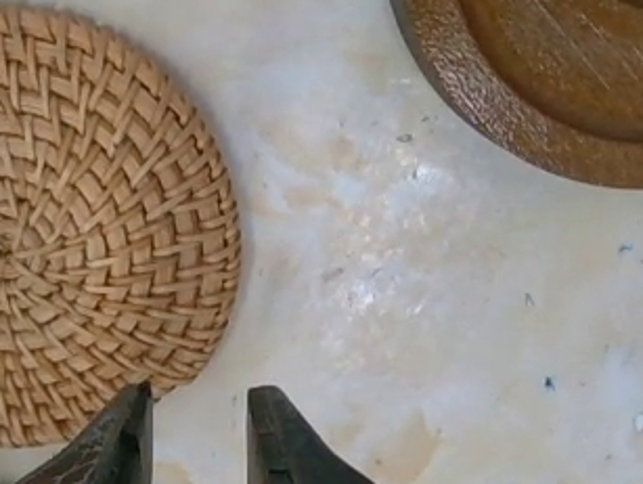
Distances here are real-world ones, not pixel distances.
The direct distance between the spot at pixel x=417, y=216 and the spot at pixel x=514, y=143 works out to 2.6 centimeters.
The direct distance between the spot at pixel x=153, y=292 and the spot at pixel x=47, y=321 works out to 2.5 centimeters.
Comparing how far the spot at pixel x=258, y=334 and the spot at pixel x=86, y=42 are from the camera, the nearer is the spot at pixel x=86, y=42.
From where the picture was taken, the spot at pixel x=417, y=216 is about 18.2 centimeters away.
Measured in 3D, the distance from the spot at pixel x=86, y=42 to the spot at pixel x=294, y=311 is 7.3 centimeters.
